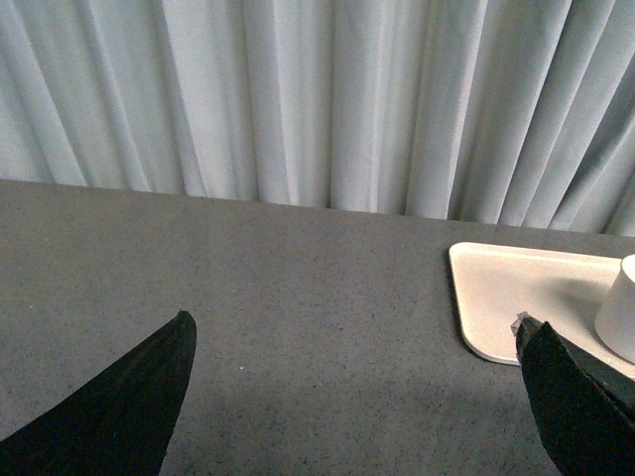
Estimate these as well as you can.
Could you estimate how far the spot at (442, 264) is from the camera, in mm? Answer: Close to 555 mm.
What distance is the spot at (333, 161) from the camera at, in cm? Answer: Looks like 65.6 cm.
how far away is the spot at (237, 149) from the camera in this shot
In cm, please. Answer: Maybe 68.7 cm.
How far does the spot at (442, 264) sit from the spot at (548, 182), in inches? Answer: About 8.6 in, straight-line.
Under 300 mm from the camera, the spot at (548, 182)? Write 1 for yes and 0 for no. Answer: 0
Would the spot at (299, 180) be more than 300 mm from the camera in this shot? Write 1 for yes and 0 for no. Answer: 1
